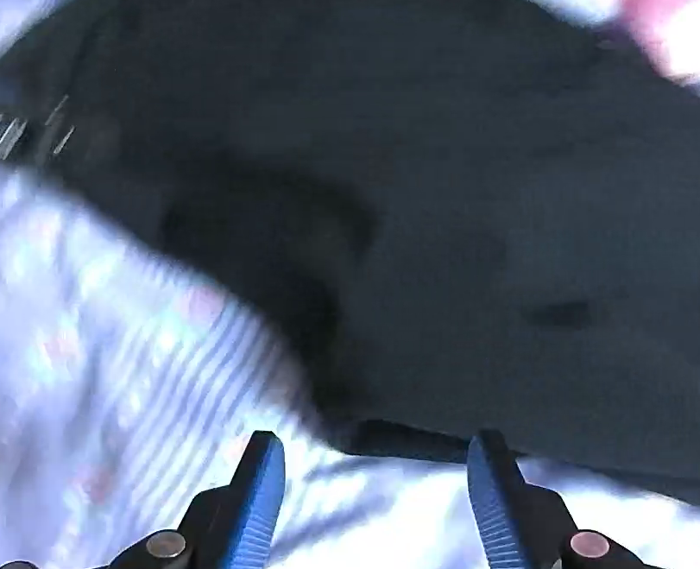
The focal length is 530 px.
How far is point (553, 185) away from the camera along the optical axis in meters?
0.22

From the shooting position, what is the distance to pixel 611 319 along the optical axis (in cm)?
19.1

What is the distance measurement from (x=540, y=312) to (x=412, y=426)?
0.216 ft

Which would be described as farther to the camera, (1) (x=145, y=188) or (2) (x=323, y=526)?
(1) (x=145, y=188)

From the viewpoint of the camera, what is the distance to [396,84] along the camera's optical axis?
0.26m

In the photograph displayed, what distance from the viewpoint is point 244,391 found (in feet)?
0.67

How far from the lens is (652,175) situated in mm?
230

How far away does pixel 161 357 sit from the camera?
21.2 cm

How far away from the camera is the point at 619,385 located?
0.18m

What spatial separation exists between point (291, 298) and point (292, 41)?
0.17 m

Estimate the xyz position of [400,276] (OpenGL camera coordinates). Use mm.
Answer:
(19, 3, -197)

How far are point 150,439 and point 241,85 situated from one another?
179mm

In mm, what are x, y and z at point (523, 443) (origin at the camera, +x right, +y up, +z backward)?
(57, -53, -164)

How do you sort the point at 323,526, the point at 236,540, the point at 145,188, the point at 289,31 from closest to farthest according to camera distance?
1. the point at 236,540
2. the point at 323,526
3. the point at 145,188
4. the point at 289,31

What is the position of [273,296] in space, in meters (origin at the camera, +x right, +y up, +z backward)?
(-0.030, -0.005, -0.203)

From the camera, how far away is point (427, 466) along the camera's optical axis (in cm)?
18.6

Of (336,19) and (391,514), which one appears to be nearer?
(391,514)

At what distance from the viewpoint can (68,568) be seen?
167mm

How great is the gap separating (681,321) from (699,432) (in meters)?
0.05

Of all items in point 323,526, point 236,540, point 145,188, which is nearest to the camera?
point 236,540

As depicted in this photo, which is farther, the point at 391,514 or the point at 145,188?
the point at 145,188

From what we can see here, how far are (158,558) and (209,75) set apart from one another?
25.3cm

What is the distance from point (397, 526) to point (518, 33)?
27.7 centimetres
